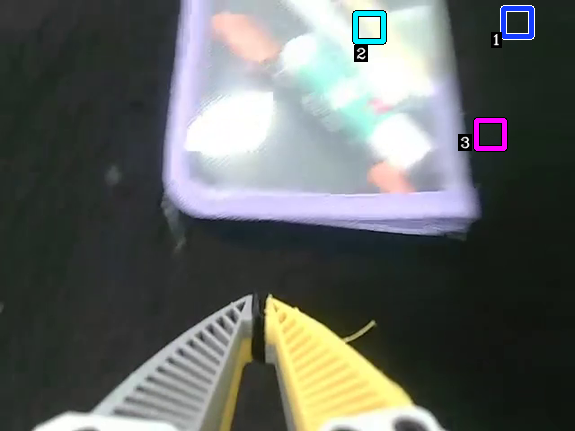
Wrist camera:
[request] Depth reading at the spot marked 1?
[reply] Looks like 21.3 cm.
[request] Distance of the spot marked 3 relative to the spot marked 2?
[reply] They're about 8.3 cm apart.
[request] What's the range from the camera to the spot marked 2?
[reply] 21.7 cm, roughly.
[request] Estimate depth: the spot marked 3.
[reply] The camera is 19.7 cm from the spot marked 3.
